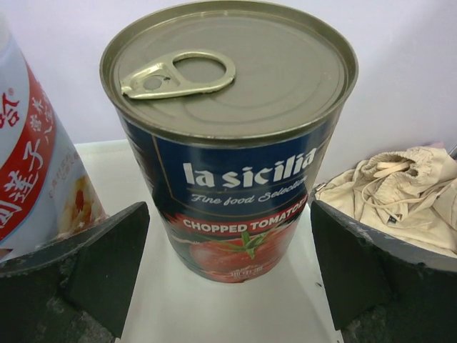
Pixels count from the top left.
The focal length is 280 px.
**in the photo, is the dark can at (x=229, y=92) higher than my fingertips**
Yes.

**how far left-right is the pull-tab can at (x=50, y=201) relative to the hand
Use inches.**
Roughly 2.4 in to the left.

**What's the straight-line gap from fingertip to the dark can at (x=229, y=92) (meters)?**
My estimate: 0.082 m.

